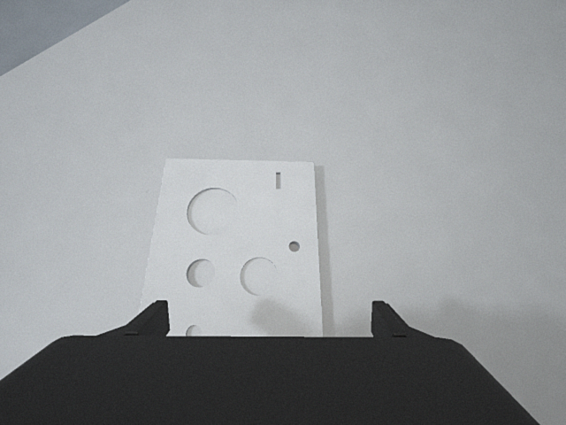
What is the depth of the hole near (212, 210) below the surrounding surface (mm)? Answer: 3
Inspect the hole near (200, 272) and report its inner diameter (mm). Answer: 22
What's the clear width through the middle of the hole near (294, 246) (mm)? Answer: 9
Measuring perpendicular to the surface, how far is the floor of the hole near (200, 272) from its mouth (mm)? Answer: 5
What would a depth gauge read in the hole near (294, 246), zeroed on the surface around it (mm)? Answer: 9
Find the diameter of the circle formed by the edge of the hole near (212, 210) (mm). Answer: 43
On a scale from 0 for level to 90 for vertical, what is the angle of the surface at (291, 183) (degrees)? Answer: 0
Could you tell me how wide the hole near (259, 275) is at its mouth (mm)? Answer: 29
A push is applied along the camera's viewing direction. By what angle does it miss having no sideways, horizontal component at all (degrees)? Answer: 21
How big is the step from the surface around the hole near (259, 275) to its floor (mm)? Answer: 3
